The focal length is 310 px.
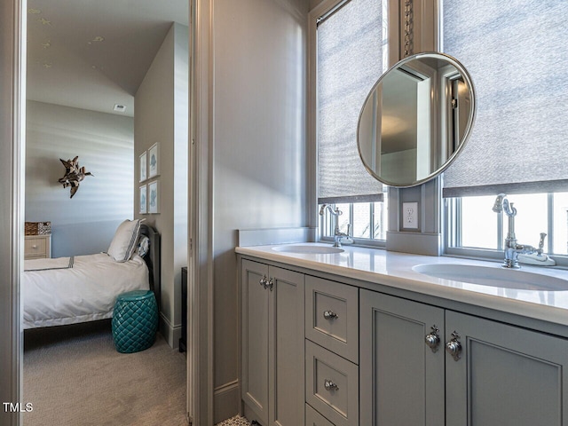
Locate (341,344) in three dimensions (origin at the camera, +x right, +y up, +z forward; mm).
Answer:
(201, -463, 1072)

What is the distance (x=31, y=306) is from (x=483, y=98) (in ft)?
10.6

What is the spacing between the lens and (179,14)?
8.33 ft

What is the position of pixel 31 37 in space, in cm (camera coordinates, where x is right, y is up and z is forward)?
(-240, 167, 291)

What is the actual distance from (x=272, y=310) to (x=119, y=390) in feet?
4.19

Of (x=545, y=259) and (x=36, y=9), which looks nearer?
(x=545, y=259)

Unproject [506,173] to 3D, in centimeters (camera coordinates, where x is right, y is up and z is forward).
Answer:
(86, 15, 118)

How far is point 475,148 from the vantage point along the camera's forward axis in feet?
4.18

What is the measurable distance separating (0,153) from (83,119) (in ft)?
14.3

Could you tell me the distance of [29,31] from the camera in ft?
9.18

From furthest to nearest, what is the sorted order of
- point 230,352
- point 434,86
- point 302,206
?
point 302,206 > point 230,352 > point 434,86

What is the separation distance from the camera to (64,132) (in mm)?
4691

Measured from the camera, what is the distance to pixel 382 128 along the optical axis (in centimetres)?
164

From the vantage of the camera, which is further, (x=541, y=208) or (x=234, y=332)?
(x=234, y=332)

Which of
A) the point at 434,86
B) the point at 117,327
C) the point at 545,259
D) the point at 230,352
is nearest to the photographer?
the point at 545,259

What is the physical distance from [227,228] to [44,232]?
4006mm

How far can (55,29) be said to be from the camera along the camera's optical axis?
110 inches

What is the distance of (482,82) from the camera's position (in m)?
1.25

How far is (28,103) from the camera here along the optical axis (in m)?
4.41

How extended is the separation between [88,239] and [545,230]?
5.50 metres

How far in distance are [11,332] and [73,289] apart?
4.83ft

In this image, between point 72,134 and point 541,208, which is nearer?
point 541,208

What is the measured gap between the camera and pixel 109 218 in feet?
16.4
